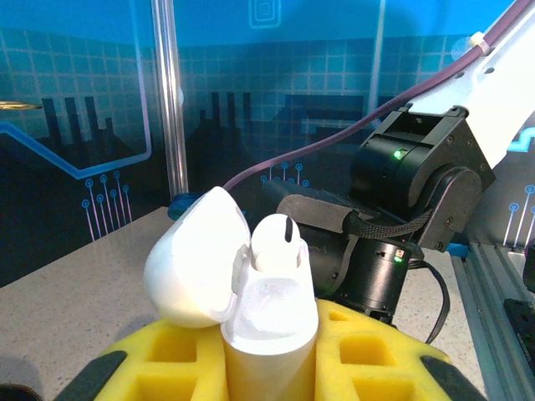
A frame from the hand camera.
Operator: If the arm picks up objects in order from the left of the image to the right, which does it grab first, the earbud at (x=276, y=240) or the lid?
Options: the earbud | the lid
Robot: the lid
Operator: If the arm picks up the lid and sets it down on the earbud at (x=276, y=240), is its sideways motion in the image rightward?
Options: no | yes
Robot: yes
